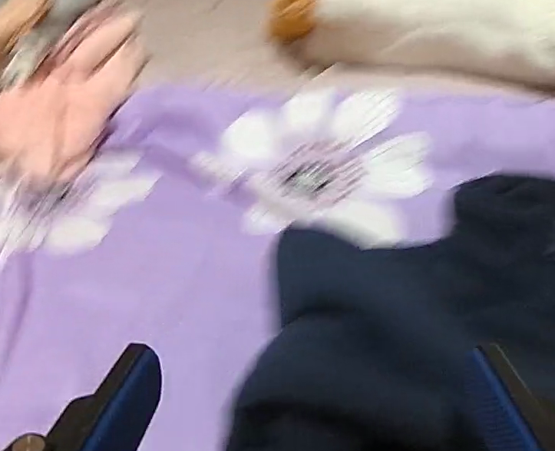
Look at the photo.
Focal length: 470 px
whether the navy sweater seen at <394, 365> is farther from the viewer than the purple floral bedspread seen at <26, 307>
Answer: no
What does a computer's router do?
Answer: Forwards data between networks
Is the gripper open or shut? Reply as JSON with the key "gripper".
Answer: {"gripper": "open"}
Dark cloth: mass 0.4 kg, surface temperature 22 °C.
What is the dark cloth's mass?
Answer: 0.4 kg
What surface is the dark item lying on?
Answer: A purple floral cloth
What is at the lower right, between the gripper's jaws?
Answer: A dark navy garment or cloth
